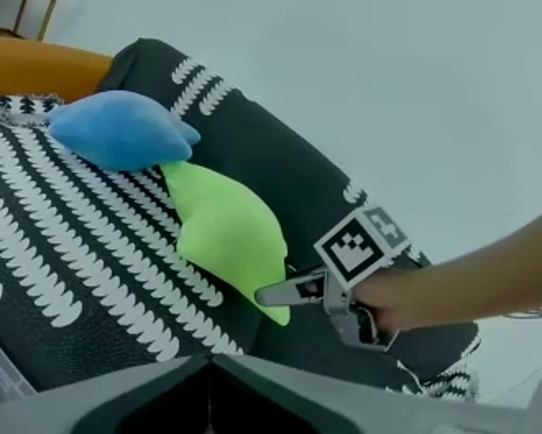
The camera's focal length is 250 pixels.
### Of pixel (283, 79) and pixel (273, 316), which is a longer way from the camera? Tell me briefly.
Probably pixel (283, 79).

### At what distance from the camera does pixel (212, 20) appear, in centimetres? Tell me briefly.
That's 64.2cm.

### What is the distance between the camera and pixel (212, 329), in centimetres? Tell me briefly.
About 36.2cm from the camera.

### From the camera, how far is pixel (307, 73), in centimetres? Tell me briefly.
The depth is 66.3cm.

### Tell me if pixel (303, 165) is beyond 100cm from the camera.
No

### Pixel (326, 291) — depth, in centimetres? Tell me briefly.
About 29.2cm.

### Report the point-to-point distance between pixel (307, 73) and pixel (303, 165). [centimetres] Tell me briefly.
It comes to 26.5cm.

